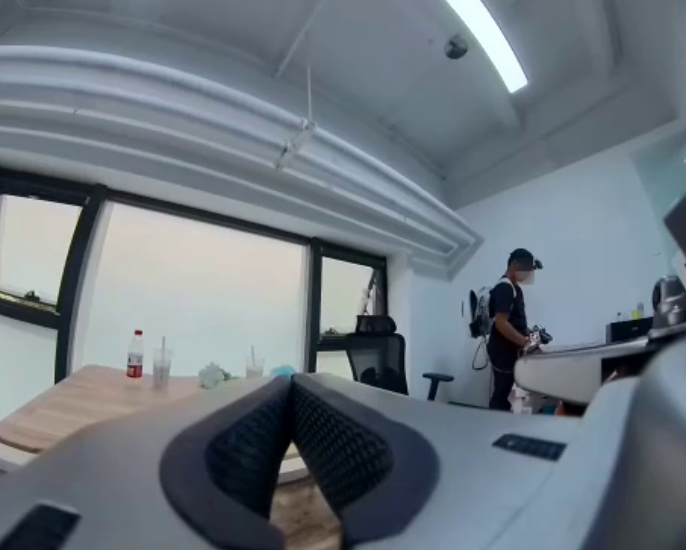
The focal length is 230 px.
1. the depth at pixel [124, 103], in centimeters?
57.0
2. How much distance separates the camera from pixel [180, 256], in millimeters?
1228
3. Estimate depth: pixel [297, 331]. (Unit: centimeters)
175.1
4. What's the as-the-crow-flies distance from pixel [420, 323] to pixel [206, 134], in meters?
2.390
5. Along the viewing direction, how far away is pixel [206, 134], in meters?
0.891
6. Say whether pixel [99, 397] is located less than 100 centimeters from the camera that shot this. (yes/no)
Yes.
